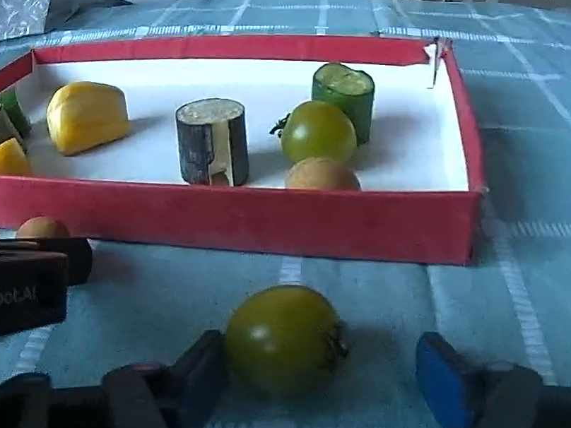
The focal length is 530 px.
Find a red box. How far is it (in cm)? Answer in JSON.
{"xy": [424, 222], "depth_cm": 19.2}
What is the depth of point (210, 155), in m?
0.239
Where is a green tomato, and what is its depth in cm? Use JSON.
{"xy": [283, 337], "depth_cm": 12.7}
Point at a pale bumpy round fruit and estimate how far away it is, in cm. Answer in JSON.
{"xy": [314, 171], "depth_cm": 21.3}
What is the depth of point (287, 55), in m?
0.349
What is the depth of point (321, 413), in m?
0.150
